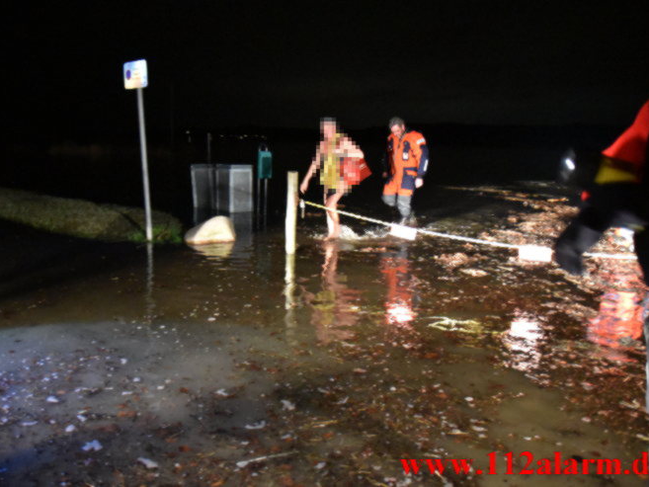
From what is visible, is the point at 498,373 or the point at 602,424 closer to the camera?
the point at 602,424

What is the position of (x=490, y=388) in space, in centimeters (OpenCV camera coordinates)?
(134, 117, 417)

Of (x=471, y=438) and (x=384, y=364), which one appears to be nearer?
(x=471, y=438)

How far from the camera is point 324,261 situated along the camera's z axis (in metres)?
8.47

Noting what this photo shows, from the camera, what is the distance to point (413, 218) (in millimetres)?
13645

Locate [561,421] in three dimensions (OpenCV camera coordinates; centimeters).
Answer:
(170, 127, 371)

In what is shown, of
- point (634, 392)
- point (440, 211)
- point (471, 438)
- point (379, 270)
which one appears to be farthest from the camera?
point (440, 211)

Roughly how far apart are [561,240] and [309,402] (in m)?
2.30

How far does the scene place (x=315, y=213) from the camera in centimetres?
1437

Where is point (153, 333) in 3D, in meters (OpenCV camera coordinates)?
(-1.73, 0.91, 5.16)

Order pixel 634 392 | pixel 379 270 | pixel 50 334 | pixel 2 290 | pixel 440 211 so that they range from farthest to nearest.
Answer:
pixel 440 211
pixel 379 270
pixel 2 290
pixel 50 334
pixel 634 392

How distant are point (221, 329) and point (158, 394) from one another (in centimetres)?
144

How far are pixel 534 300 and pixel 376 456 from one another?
13.5 feet

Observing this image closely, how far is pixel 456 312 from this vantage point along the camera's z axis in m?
6.04

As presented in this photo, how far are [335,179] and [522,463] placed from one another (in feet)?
23.2

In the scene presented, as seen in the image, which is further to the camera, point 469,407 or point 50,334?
point 50,334

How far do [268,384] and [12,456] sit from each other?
1785 millimetres

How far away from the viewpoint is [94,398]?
384 centimetres

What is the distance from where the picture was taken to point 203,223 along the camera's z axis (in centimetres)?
982

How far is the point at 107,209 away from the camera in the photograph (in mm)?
12022

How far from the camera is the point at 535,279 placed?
7610 millimetres

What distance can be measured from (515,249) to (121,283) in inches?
277

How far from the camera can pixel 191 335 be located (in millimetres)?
5145
